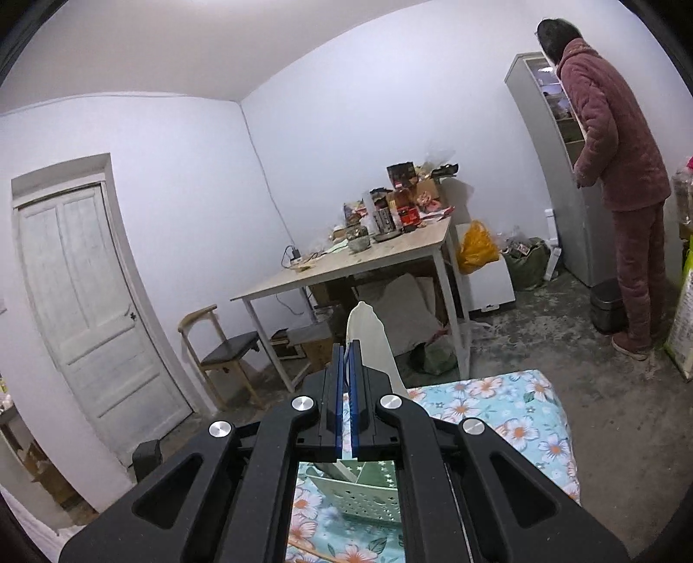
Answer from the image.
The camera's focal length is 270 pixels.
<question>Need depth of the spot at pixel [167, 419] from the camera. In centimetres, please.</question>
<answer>149.4 centimetres</answer>
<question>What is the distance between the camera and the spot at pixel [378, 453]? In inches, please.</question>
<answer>2.5 inches</answer>
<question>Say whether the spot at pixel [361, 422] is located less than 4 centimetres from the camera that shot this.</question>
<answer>no</answer>
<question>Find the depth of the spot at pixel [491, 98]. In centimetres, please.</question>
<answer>148.1 centimetres</answer>
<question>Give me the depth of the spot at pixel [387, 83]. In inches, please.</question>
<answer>69.8 inches</answer>
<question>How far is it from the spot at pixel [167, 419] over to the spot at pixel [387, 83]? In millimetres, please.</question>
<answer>3230 millimetres</answer>
